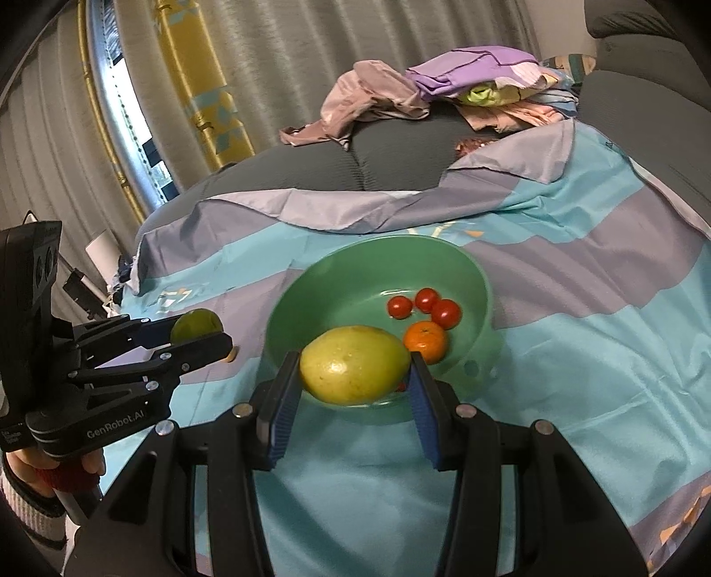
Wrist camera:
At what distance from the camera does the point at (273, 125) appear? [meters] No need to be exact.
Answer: 0.88 meters.
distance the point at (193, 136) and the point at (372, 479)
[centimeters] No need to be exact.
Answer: About 129 centimeters, straight-line.
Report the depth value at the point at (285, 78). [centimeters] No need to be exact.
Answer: Somewhere near 78 centimeters.
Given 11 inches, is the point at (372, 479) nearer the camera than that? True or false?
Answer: True.
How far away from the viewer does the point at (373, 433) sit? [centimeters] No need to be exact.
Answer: 21 centimeters or so.
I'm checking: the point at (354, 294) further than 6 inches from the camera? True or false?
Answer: True.
